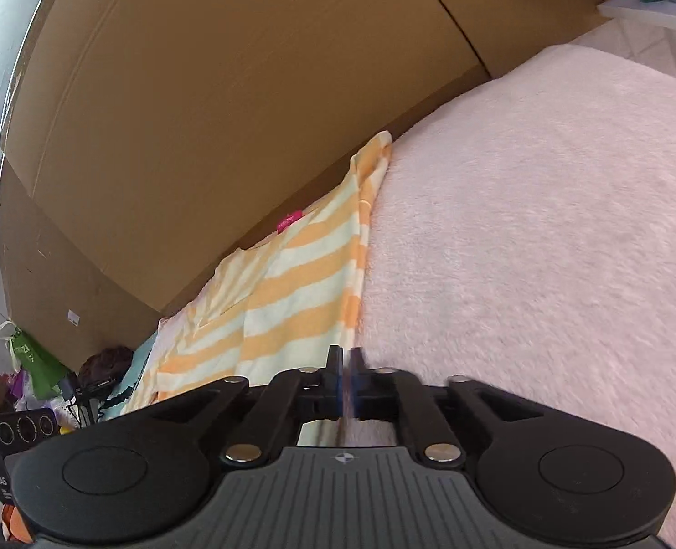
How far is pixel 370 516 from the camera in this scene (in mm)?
44

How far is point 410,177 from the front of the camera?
28.6 centimetres

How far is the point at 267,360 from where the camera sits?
0.790 ft

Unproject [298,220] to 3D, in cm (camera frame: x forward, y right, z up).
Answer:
(38.4, -4.5, 6.1)

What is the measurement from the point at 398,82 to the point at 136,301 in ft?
2.186

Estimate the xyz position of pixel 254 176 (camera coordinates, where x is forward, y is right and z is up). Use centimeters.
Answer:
(40.3, -10.4, 12.1)

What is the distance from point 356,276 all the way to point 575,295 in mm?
145

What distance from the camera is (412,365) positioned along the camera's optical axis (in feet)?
0.517

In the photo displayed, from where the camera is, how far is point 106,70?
298 millimetres

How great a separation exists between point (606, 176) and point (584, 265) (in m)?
0.061

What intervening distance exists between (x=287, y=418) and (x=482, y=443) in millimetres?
46

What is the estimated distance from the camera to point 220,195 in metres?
0.423

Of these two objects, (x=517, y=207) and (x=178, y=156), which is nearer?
(x=517, y=207)

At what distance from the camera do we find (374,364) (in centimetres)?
17.5

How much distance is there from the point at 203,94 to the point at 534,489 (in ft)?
1.369

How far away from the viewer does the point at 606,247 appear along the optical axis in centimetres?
11.4

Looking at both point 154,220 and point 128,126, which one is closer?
point 128,126

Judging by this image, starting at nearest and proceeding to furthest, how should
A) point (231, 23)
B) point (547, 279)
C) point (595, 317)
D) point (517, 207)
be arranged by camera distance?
point (595, 317), point (547, 279), point (517, 207), point (231, 23)

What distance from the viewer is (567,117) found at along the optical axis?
18.3cm

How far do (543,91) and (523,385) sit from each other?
0.258 m

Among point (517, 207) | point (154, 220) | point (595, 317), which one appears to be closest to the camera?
point (595, 317)

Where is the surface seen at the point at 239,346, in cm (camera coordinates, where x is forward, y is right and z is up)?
(30.1, -9.1, -6.7)

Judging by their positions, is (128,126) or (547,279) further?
(128,126)
